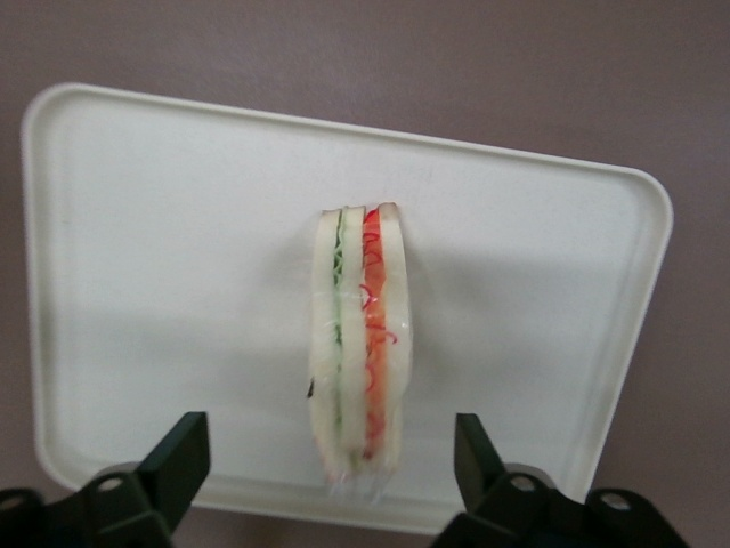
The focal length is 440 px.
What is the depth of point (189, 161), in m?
0.261
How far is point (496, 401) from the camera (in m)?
0.300
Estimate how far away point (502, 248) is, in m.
0.274
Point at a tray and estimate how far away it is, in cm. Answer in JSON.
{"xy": [173, 210], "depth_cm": 26.8}
